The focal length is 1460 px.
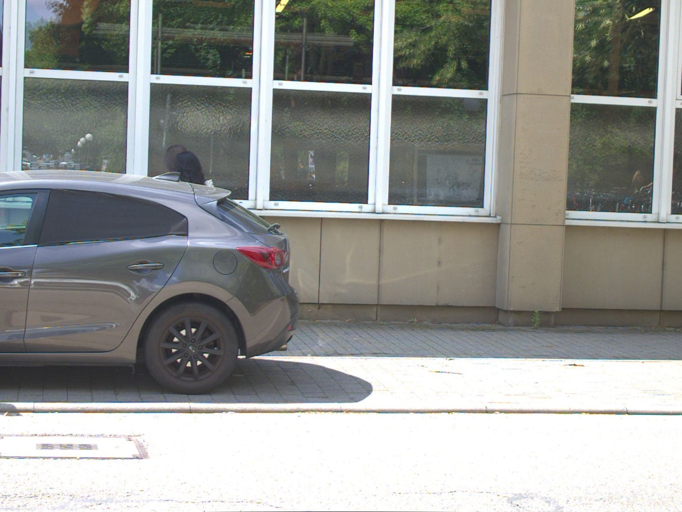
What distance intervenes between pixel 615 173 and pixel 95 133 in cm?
572

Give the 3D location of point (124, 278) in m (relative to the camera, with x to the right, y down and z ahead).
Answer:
(-1.45, 0.15, 9.74)

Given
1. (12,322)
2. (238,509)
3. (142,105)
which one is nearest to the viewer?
(238,509)

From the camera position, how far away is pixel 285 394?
1028 centimetres

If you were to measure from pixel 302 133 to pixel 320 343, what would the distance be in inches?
91.0

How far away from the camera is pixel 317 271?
14.0 m

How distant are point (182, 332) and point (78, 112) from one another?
178 inches

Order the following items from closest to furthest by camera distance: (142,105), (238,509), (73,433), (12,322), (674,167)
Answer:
1. (238,509)
2. (73,433)
3. (12,322)
4. (142,105)
5. (674,167)

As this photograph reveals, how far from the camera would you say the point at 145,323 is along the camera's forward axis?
9.81m

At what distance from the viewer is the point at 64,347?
9721 mm

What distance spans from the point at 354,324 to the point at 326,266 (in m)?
0.62

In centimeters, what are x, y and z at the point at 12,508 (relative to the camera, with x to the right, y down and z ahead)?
(-150, 114, 665)

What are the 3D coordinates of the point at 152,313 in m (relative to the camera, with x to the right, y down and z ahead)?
(-1.27, 0.38, 9.82)

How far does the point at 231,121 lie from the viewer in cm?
1395

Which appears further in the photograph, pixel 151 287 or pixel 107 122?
pixel 107 122

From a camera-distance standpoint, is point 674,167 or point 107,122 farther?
point 674,167

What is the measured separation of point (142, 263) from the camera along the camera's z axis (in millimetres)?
9816

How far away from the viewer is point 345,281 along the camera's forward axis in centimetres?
1412

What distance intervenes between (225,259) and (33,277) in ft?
4.22

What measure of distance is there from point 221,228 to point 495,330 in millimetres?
4644

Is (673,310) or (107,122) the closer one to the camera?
(107,122)

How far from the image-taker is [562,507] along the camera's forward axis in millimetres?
7085

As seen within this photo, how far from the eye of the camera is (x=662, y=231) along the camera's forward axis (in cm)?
1462
